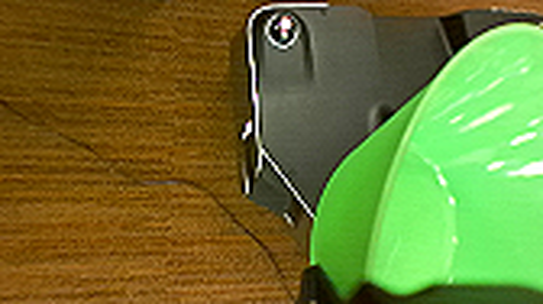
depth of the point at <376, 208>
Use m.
0.100 m
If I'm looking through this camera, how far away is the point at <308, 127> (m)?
0.466 m
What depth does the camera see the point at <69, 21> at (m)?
0.700 m
